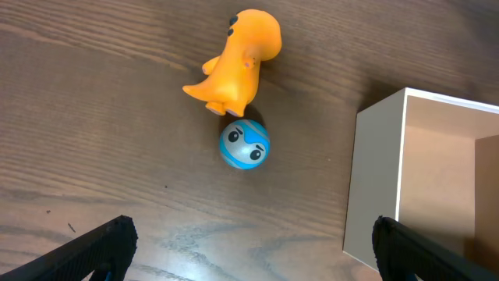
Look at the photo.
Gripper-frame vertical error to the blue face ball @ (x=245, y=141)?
The gripper should go 0.048 m down.

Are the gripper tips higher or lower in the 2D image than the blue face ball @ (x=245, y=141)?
The gripper tips are lower in the 2D image.

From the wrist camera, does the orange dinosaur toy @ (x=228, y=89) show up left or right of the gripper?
Left for the orange dinosaur toy @ (x=228, y=89).

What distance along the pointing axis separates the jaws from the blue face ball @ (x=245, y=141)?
Approximately 0.172 m.

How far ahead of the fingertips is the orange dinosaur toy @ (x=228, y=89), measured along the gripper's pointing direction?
0.208 m ahead.

